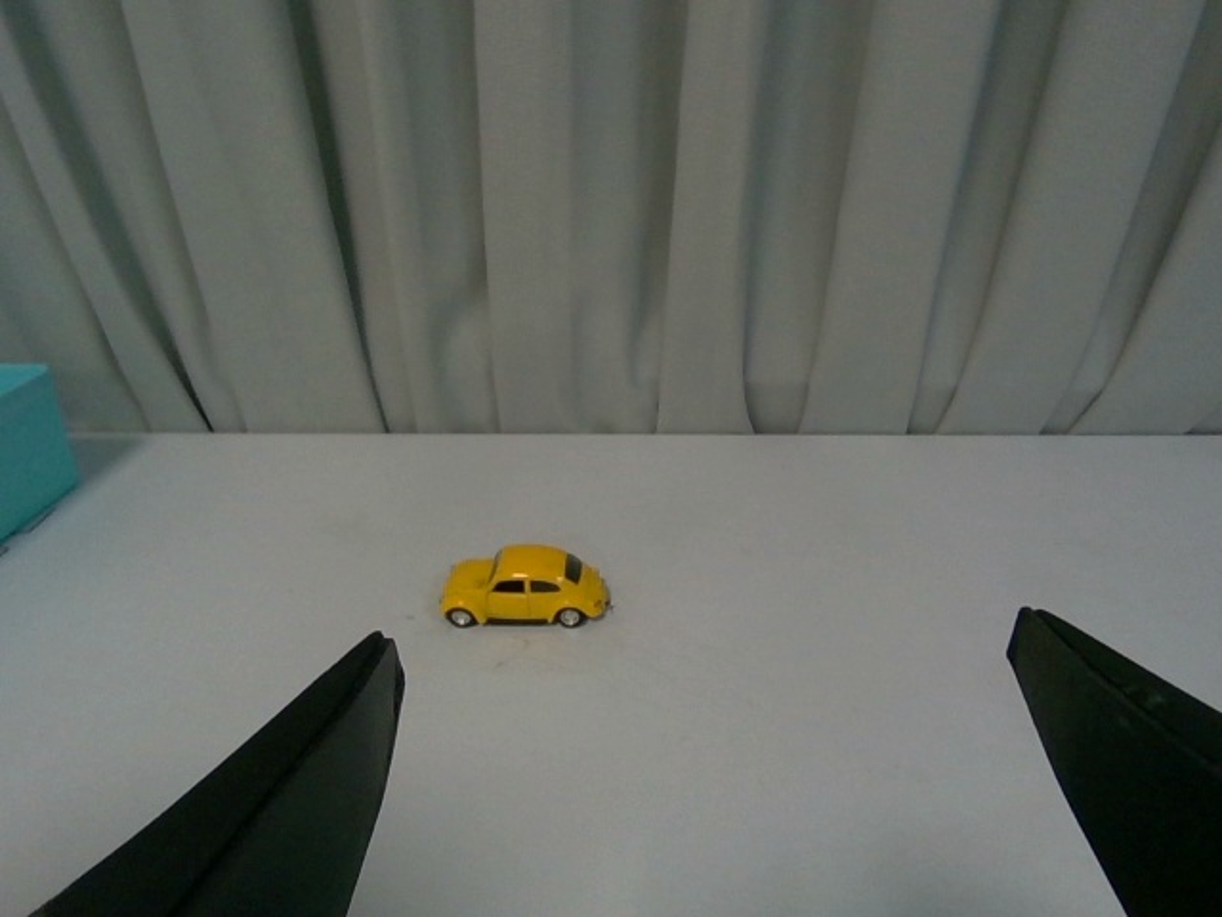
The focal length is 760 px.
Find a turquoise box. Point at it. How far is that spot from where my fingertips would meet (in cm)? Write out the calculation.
Where the fingertips would meet: at (671, 638), depth ≈ 10.0 cm
Turquoise box: at (35, 457), depth ≈ 56.5 cm
Forward = object depth - fingertip depth = 56.5 - 10.0 = 46.5 cm
Right of the fingertips ≈ -44.1 cm
Down from the fingertips ≈ -3.0 cm
Distance = √(forward² + right² + down²) = √(46.5² + (-44.1)² + (-3.0)²) = 64.2 cm
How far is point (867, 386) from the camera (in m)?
0.62
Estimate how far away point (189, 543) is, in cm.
55.9
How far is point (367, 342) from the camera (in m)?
0.63
